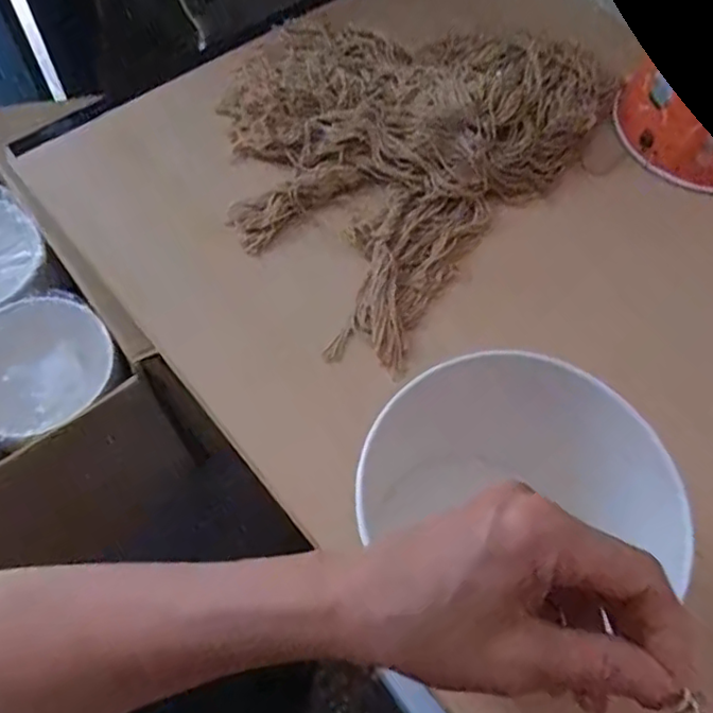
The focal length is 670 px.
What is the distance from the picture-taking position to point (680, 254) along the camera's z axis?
58.9cm

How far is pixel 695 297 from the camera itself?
0.581 meters

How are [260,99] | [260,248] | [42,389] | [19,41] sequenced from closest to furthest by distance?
1. [260,248]
2. [260,99]
3. [42,389]
4. [19,41]

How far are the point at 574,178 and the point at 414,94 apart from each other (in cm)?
16.4

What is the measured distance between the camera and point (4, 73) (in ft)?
4.907

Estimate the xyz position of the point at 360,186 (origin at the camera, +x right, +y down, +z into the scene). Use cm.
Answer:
(0.3, -14.7, 57.5)

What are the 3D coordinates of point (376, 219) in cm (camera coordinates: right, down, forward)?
(1.7, -11.7, 57.0)

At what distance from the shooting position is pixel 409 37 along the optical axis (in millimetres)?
849

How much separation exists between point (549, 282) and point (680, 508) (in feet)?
0.918

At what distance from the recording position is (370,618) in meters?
0.242

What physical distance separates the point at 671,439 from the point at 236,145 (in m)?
0.458

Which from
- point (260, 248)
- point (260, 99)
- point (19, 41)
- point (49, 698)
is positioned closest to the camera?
point (49, 698)

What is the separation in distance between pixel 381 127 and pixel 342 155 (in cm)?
4.4

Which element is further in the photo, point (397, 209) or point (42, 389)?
point (42, 389)

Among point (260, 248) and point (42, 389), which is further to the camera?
point (42, 389)

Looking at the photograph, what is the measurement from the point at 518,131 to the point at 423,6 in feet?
1.202

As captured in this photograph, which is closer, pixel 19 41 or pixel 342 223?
pixel 342 223

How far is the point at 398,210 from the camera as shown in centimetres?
57.0

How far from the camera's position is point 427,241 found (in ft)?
1.827

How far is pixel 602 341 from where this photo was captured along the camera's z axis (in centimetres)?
57.3

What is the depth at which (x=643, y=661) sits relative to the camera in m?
0.248

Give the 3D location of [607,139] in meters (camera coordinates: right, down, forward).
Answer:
(0.238, -0.206, 0.633)

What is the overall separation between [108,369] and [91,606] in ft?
1.571
